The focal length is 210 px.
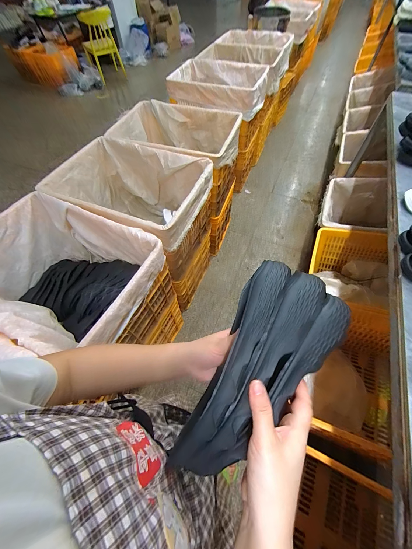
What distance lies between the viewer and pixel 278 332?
0.255 metres

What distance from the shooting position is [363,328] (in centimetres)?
95.5

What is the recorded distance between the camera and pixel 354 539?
77.5cm

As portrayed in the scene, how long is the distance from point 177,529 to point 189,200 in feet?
2.772

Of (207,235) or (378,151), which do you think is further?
(378,151)

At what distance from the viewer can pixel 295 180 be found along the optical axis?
2219 mm

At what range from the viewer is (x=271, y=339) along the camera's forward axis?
25.4 centimetres

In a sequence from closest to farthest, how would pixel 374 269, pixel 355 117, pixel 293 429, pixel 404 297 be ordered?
pixel 293 429
pixel 404 297
pixel 374 269
pixel 355 117

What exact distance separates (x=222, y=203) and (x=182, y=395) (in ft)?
3.760

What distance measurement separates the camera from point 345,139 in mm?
1758

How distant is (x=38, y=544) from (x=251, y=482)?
163mm

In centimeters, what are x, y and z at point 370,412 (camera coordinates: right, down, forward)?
(73.9, 62.2, 96.2)

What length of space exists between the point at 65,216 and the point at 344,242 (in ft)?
4.647

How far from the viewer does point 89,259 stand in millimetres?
1107

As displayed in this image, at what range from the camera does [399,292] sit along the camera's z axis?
1.615ft

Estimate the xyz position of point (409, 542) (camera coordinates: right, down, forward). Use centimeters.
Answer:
(28.2, 37.0, 29.6)

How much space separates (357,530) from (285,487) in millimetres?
1079

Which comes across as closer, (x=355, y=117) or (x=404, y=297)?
(x=404, y=297)

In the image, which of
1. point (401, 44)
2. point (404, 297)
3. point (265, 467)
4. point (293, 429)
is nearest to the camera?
point (265, 467)

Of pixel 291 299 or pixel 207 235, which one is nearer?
pixel 291 299

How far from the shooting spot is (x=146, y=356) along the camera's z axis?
34.7 cm

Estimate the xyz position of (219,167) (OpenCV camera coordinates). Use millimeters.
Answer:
(66, -538, 1074)

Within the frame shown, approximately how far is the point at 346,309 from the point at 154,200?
1247 mm
